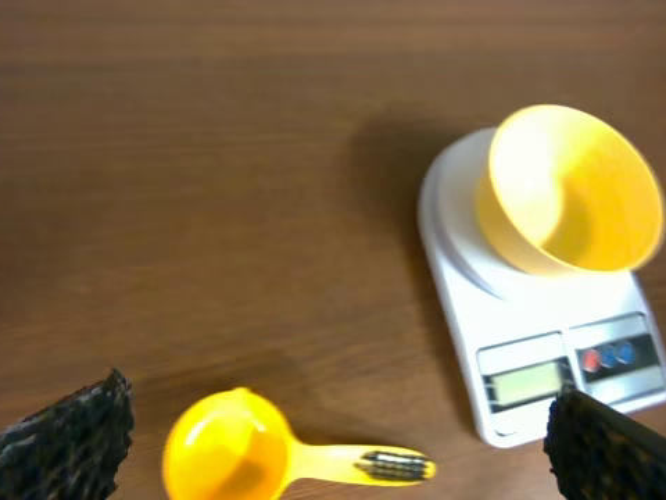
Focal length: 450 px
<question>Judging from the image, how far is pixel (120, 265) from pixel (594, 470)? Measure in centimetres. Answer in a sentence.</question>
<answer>I get 28.6 centimetres.</answer>
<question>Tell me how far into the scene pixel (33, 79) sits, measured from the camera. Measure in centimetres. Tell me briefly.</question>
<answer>About 33.9 centimetres.</answer>
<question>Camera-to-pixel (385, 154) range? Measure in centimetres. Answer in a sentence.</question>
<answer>The depth is 36.4 centimetres.</answer>
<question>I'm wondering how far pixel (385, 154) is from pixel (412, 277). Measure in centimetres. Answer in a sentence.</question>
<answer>The distance is about 10.5 centimetres.</answer>
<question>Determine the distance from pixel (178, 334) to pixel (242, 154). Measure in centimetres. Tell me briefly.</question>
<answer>Close to 14.0 centimetres.</answer>
